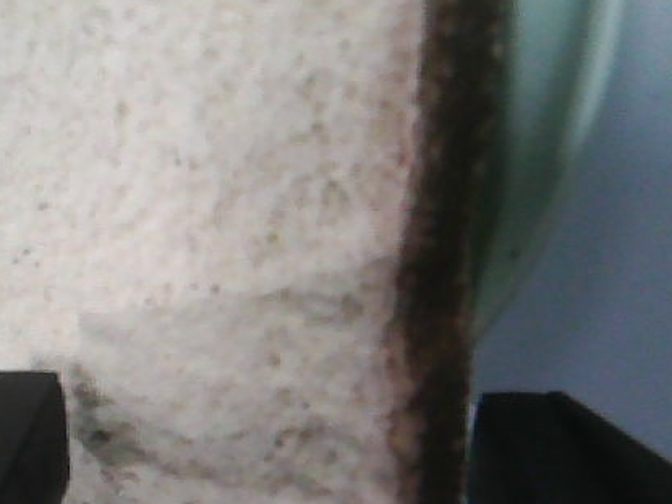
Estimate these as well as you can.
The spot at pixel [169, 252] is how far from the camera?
11.0 cm.

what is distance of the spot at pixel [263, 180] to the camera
9.9 cm.

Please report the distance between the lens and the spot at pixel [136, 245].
11.4 cm.

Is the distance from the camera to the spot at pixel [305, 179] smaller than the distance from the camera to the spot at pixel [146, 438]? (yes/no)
Yes.

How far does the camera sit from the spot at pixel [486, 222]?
10.4 cm.

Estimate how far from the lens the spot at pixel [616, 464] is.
9.0 cm.

